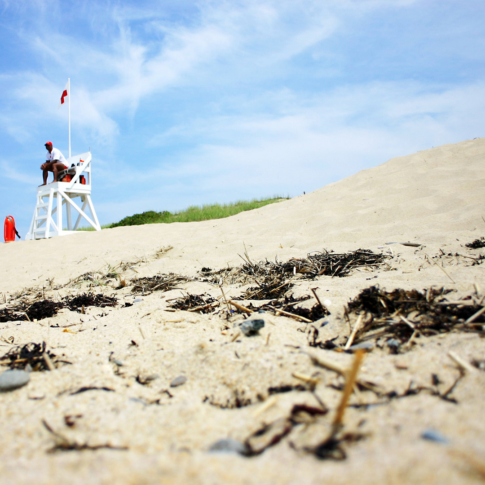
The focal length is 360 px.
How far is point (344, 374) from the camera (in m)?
1.36
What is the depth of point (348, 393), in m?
1.01
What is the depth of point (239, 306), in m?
2.33
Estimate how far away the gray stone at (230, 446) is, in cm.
102.6
